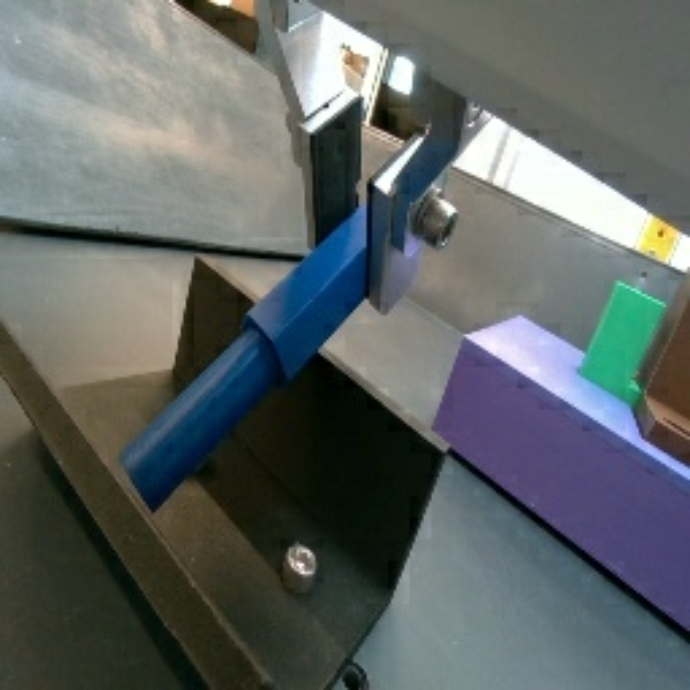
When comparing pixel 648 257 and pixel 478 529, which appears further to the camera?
pixel 648 257

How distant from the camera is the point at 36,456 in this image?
0.436ft

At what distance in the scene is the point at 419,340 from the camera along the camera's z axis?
43.7cm

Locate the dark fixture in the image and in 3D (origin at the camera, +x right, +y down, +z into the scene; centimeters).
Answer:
[297, 486], at (-1.5, 3.9, 15.5)

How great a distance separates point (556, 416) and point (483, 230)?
349 mm

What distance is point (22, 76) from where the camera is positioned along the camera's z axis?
0.899 feet

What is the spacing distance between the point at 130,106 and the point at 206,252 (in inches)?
4.12

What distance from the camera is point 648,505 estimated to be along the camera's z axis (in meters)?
0.202

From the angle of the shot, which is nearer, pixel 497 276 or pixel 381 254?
pixel 381 254

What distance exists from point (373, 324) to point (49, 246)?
0.872ft

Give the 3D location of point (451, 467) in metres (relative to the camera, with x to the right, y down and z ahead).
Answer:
(0.066, 0.053, 0.243)

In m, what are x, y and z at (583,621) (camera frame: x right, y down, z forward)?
(0.106, 0.090, 0.180)

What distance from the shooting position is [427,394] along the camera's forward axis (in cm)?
32.2

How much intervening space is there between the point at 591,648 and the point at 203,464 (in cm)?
16.3

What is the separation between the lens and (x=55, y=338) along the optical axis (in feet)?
0.610

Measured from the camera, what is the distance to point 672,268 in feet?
1.482

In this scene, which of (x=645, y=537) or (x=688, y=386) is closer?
(x=645, y=537)

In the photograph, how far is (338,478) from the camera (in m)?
0.146
